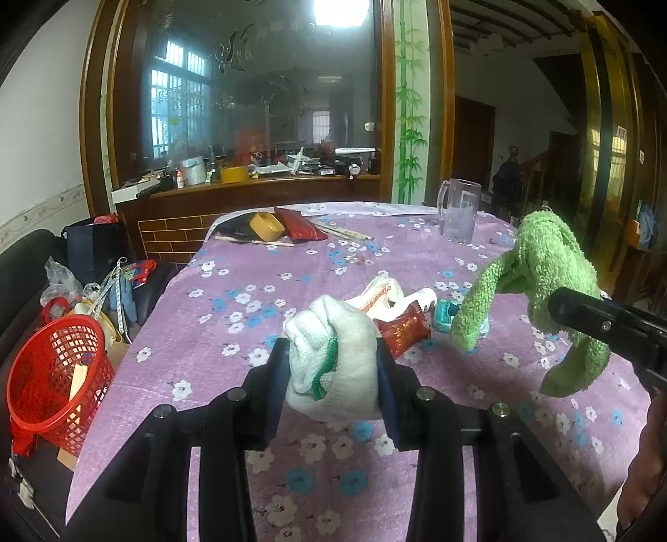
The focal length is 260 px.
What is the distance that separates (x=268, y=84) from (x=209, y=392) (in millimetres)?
1108

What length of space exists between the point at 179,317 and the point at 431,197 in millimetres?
1081

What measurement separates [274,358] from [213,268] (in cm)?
38.2

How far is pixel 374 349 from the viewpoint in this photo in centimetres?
10.4

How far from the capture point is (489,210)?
9.800 ft

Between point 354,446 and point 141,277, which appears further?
point 141,277

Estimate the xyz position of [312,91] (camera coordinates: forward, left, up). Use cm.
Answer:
(84.5, 8.2, 77.0)

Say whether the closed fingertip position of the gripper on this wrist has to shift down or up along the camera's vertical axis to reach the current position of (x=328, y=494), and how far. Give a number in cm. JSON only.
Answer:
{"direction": "down", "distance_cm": 12.7}

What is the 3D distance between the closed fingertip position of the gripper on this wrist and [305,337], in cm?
1.9

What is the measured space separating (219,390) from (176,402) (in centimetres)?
5.0

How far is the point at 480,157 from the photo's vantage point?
3692 millimetres

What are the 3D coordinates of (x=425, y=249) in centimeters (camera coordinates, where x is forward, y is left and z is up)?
(52.8, -20.2, 6.4)

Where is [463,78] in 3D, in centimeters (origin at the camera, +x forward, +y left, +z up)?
(301.7, -231.3, 351.8)

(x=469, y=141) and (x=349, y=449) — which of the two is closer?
(x=349, y=449)

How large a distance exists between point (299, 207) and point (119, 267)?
88.2cm

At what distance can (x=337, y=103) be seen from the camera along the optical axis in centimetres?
87.8

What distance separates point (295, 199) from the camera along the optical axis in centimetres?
89.0

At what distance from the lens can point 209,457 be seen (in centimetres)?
4.8

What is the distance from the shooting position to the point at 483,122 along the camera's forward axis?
3416 millimetres

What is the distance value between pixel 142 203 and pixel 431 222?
1.15 meters

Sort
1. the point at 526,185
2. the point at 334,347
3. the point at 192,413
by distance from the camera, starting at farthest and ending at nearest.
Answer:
the point at 526,185 → the point at 334,347 → the point at 192,413

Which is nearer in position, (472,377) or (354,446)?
(354,446)

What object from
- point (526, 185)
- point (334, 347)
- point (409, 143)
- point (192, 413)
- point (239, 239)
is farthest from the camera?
point (526, 185)

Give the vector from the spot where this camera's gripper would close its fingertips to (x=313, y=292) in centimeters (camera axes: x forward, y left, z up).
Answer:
(25.0, 2.7, 1.5)

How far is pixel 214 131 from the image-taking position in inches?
35.40

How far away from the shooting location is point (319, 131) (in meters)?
0.94

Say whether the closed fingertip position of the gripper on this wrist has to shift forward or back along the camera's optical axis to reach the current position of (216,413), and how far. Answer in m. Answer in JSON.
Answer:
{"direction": "back", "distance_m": 0.065}
